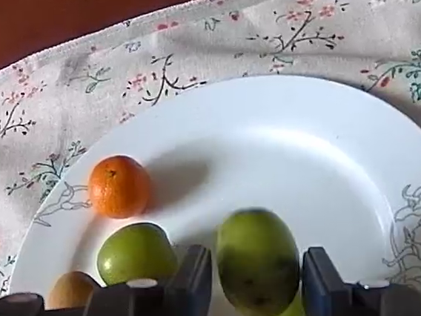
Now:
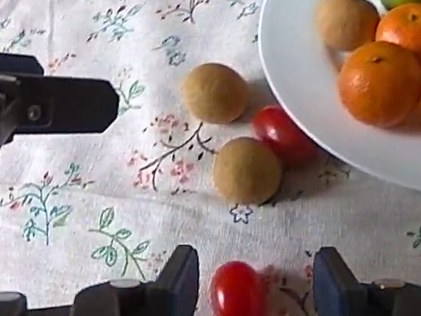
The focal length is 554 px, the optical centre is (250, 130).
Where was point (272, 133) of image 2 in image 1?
out of view
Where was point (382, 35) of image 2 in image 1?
out of view
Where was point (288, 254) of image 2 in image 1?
out of view
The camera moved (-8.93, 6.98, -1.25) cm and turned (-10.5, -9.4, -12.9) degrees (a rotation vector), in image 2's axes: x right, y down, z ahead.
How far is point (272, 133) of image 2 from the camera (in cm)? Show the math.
Same point in image 1: out of view, so can't triangulate
Depth by eye ≈ 22.5 cm
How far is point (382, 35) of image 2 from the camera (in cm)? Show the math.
Same point in image 1: out of view, so can't triangulate
Depth by eye ≈ 22.7 cm
